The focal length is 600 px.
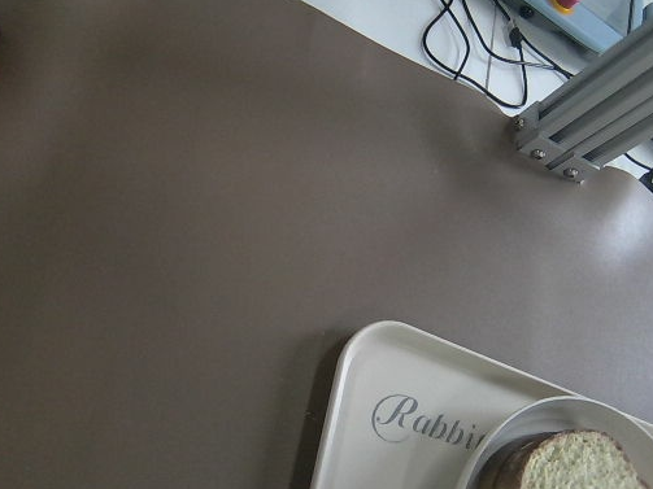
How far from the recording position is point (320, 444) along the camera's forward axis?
292mm

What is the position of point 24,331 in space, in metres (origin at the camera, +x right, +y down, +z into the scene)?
(-0.130, 0.038, 0.266)

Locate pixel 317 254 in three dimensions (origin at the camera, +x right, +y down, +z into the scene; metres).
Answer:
(-0.005, 0.006, 0.341)

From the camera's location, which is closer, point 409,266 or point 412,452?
point 412,452

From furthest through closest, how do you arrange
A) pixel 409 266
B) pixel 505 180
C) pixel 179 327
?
pixel 505 180 → pixel 409 266 → pixel 179 327

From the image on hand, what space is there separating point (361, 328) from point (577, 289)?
181 millimetres

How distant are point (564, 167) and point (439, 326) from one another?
0.177m

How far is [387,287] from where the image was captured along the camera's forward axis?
35.4cm

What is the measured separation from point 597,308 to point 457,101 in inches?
7.08

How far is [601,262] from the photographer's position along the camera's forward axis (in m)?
0.443

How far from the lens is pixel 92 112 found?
316mm

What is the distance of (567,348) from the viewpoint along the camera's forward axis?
1.305ft

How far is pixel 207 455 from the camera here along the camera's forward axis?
0.277m

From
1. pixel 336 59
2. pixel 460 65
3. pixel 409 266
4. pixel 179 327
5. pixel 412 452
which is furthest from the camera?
pixel 460 65

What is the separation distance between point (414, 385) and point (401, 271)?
0.069m

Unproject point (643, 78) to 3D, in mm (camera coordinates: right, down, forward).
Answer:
(197, -103, 370)

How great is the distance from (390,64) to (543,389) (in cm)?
24.0

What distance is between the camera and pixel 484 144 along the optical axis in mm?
434

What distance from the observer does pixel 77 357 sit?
0.888 ft

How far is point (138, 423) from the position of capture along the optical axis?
271mm

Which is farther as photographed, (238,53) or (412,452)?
(238,53)

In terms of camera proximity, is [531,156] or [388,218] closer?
[388,218]

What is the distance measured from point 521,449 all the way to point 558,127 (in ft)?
0.736
